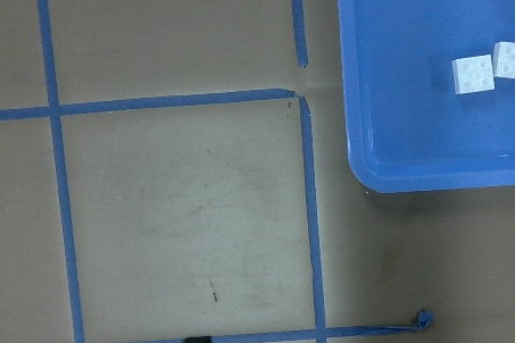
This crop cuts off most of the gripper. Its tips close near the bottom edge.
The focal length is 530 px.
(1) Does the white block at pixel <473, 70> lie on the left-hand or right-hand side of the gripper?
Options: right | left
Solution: right
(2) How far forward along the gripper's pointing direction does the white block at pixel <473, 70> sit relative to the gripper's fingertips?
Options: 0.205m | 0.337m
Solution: 0.337m
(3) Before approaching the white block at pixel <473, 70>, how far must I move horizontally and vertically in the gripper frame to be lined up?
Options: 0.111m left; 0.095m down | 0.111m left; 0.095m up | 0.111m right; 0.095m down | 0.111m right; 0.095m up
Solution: 0.111m right; 0.095m up
